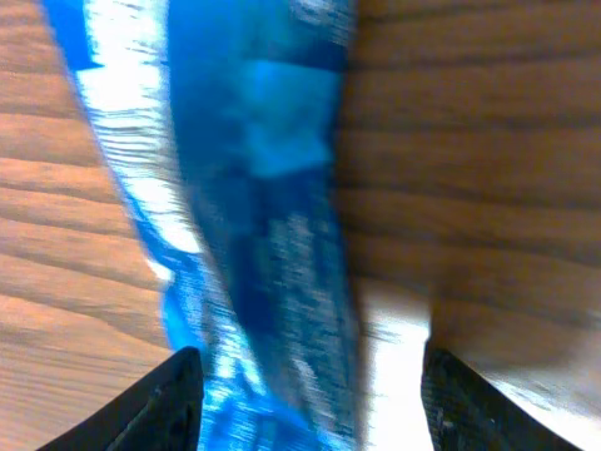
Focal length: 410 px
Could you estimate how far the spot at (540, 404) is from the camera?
9.1 cm
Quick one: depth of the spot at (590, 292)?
8.1 cm
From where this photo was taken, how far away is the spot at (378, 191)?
8.9 cm
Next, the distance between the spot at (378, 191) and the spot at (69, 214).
9.1 cm
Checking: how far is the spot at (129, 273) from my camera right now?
12.0 cm
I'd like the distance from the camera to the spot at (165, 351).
12.4 cm
